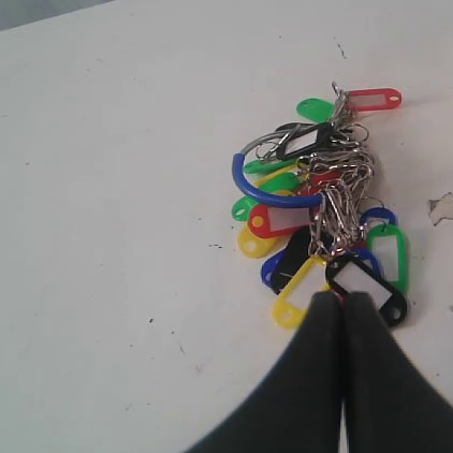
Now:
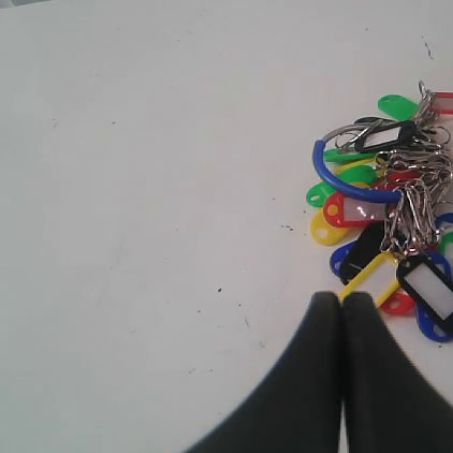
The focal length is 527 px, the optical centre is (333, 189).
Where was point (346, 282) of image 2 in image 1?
[278, 292]
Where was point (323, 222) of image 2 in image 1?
[250, 235]
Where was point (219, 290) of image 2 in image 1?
[150, 320]
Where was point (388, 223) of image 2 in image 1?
[313, 227]
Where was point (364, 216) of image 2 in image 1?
[289, 223]
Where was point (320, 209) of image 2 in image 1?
[245, 223]
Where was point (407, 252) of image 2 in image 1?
[334, 253]
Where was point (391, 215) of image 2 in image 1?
[315, 218]
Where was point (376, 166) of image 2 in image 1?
[298, 172]
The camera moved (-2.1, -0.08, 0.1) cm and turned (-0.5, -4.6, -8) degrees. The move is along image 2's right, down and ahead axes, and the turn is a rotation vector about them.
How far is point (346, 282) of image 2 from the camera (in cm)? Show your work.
In image 1: (278, 292)
Lens distortion: small
With the camera's turn undone = (278, 292) rotated by (0.5, 4.6, 8) degrees = (307, 281)
Disparity in x = 307 - 346 = -39 px
Pixels from centre = 307 - 333 = -26 px
Depth = (focal length × move right - pixels from centre × move ahead) / disparity = (527 × (-2.1) - (-26) × 0.1) / (-39) = (-1106.7 - (-2.6)) / (-39) = -1104.1 / (-39) = 28.3 cm
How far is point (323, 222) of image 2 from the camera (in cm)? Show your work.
In image 1: (250, 235)
Lens distortion: small
With the camera's turn undone = (250, 235) rotated by (0.5, 4.6, 8) degrees = (288, 221)
Disparity in x = 288 - 323 = -35 px
Pixels from centre = 288 - 333 = -45 px
Depth = (focal length × move right - pixels from centre × move ahead) / disparity = (527 × (-2.1) - (-45) × 0.1) / (-35) = (-1106.7 - (-4.5)) / (-35) = -1102.2 / (-35) = 31.5 cm
